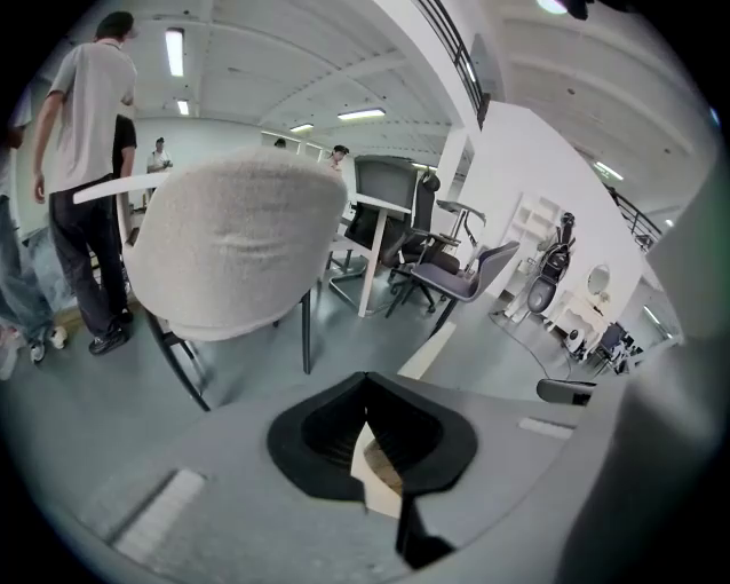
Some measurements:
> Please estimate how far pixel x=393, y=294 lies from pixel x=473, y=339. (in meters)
0.816 m
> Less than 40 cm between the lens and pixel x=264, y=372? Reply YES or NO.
NO
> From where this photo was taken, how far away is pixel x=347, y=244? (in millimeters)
1072 mm
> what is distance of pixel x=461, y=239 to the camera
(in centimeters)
212.3 cm
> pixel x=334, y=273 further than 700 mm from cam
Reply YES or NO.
YES
